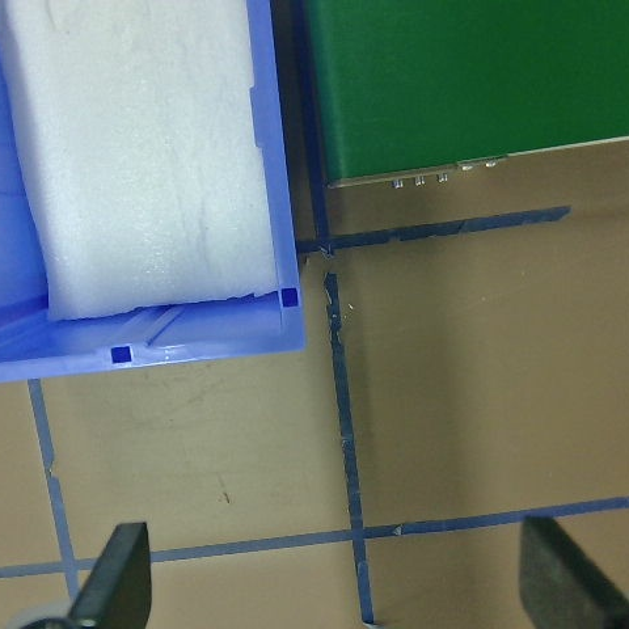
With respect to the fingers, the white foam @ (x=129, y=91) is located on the left.
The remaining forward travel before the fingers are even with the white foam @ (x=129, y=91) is 25.3 cm.
